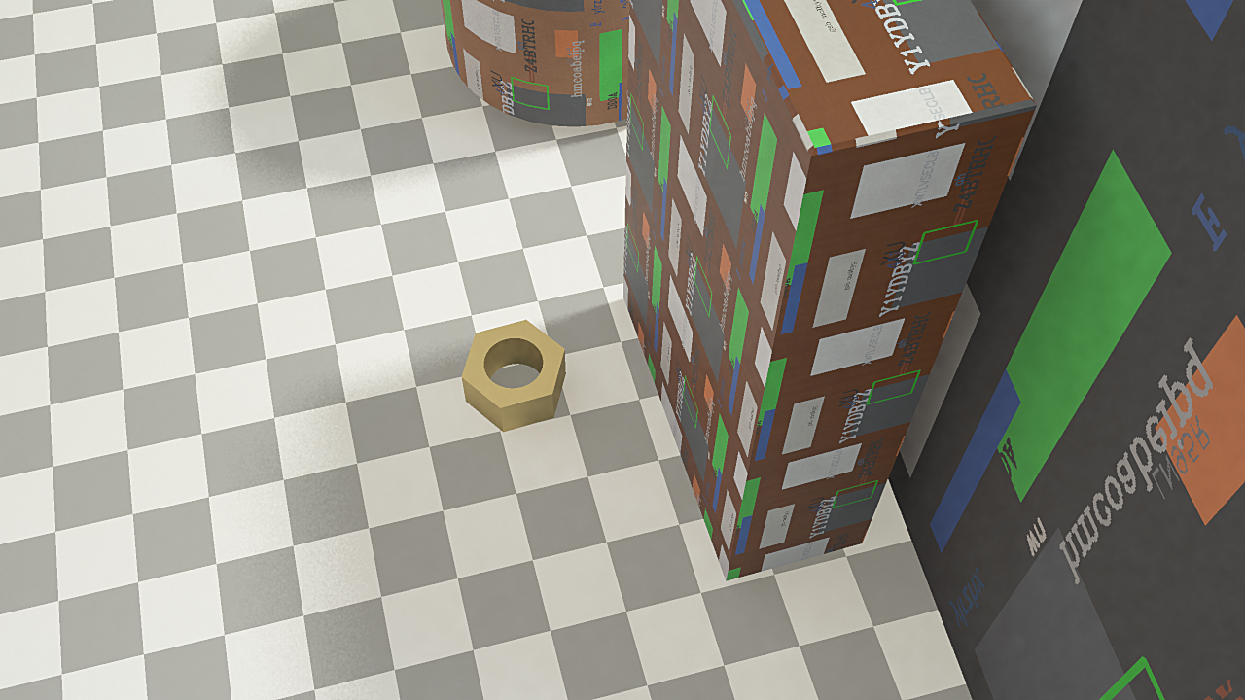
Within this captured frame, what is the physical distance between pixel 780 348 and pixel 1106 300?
0.059m

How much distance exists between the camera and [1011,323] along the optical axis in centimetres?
26.5

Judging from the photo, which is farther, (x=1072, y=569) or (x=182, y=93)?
(x=182, y=93)

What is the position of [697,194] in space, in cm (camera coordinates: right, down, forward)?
(1.6, -3.3, 27.8)

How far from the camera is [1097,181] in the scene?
8.72 inches

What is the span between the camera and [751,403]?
275 millimetres

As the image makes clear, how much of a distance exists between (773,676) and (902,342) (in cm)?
11.0

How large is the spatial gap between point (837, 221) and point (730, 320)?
0.058 m

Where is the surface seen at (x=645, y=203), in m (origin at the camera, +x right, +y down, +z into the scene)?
(0.006, -0.037, 0.331)

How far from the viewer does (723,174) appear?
255mm

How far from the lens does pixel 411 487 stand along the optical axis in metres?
0.360

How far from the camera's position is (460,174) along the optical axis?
16.50 inches

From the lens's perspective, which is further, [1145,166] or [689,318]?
[689,318]

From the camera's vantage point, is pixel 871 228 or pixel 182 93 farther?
pixel 182 93

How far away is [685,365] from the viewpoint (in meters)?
0.330

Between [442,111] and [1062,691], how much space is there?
265 millimetres

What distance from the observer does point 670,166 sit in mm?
295

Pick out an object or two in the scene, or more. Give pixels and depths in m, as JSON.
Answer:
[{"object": "box", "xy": [804, 242], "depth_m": 0.223}]
